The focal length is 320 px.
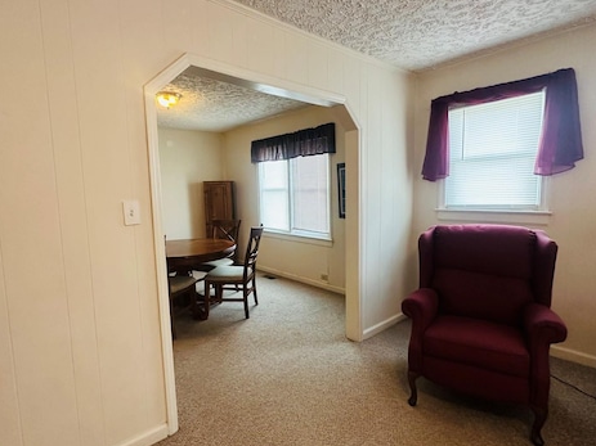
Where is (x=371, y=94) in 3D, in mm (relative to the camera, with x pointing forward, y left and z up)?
(2853, -631, 1129)

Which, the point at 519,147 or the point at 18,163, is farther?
the point at 519,147

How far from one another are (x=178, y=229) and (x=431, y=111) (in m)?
4.17

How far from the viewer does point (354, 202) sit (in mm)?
2860

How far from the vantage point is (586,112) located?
8.09 ft

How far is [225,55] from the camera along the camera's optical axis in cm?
185

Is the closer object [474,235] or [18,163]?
[18,163]

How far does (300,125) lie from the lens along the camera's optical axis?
4504 millimetres

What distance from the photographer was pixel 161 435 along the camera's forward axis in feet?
5.81

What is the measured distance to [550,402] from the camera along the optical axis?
214 cm

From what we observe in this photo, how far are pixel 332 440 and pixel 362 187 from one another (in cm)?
189

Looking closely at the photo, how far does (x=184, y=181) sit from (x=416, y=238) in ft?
12.6

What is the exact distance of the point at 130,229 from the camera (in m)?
1.60

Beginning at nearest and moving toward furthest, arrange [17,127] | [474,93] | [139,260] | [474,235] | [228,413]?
[17,127], [139,260], [228,413], [474,235], [474,93]

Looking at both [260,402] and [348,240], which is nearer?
[260,402]

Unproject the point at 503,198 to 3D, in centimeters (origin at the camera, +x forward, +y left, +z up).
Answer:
(291, -179, 21)

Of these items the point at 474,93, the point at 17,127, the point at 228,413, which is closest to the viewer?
the point at 17,127

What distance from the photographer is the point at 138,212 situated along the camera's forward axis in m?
1.61

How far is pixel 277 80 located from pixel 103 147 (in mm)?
1157

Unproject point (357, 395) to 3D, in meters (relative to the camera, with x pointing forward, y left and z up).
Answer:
(2.20, -0.39, -1.17)

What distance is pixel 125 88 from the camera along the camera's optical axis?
153 centimetres

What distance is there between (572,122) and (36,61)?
3.31 m

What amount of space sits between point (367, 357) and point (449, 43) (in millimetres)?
2621
